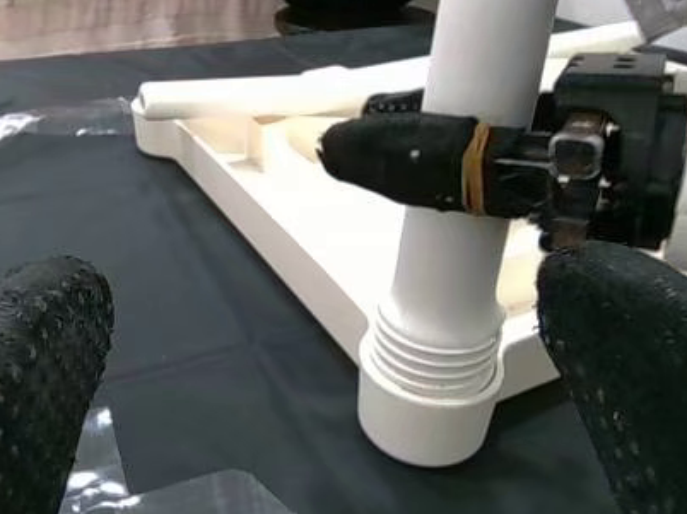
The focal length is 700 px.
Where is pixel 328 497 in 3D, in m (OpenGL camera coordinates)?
(-0.006, -0.087, -0.259)

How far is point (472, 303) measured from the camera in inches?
9.21

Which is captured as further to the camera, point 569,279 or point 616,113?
point 616,113

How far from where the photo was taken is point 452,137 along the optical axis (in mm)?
197

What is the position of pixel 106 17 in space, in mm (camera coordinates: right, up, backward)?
(-388, 393, -1086)

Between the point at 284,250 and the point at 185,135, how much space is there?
0.460ft

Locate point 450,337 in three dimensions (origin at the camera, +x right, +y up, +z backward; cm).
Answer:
(3.5, -2.6, -23.8)

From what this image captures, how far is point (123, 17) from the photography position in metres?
1.10

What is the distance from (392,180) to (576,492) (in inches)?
5.67

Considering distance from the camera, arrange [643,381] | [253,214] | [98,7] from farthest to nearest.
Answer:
[98,7] → [253,214] → [643,381]

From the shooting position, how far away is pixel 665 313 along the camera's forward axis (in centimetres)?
8.1

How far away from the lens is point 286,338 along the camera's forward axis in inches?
13.00

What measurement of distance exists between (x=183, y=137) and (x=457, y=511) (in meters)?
0.29

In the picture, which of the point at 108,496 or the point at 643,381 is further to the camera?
the point at 108,496

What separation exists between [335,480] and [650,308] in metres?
0.20

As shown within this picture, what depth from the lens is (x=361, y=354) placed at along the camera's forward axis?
262 millimetres

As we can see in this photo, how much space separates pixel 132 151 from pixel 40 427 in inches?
17.54

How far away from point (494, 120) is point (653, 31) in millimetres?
45

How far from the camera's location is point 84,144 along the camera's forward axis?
1.623 feet

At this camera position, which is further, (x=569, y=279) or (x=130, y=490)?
(x=130, y=490)

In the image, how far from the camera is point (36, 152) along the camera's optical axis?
1.569ft

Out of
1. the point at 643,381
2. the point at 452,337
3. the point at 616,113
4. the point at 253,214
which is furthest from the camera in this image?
the point at 253,214

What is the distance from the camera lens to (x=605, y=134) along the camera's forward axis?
186 mm
